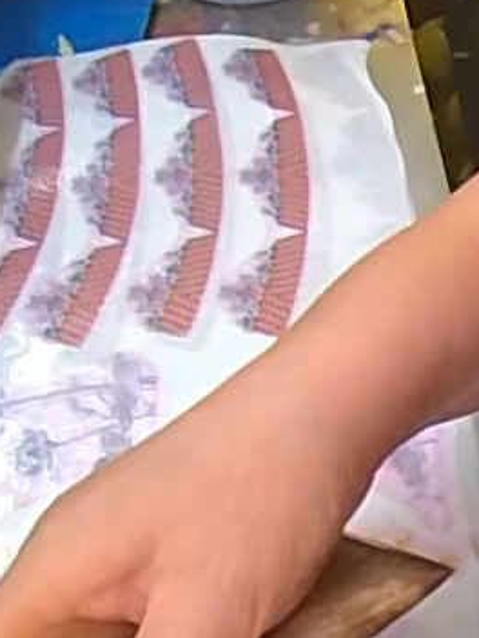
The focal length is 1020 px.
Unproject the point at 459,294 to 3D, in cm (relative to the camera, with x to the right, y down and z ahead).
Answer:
(6.3, -0.7, 29.0)

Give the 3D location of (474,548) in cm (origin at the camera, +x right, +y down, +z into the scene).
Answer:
(8.8, 8.5, 39.1)

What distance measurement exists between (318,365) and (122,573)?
0.07 m

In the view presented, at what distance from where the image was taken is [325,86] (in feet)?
1.91

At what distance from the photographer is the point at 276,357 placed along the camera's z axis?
27.8 cm

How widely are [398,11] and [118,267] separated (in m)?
0.27

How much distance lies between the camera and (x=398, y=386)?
0.28m

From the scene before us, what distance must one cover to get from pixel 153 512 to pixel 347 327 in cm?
7.2

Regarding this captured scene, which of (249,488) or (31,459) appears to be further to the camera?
(31,459)

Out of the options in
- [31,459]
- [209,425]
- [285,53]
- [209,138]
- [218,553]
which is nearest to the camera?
[218,553]

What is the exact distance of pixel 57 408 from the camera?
444 millimetres

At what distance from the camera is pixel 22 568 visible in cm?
26.3

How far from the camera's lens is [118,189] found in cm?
53.4

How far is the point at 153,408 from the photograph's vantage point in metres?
0.44

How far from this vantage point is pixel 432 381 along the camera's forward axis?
0.29 metres

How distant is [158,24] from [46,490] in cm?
32.7

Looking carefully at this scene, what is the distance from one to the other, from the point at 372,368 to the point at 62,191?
1.007 feet

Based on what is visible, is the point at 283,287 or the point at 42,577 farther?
the point at 283,287

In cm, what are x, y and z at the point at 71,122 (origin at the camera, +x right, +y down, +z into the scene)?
(-9.4, -11.0, 57.3)

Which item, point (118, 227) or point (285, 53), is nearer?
point (118, 227)

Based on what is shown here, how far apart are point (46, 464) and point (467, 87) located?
0.86 metres

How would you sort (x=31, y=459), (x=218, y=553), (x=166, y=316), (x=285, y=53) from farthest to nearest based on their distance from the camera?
1. (x=285, y=53)
2. (x=166, y=316)
3. (x=31, y=459)
4. (x=218, y=553)

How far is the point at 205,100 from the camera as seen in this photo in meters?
0.57
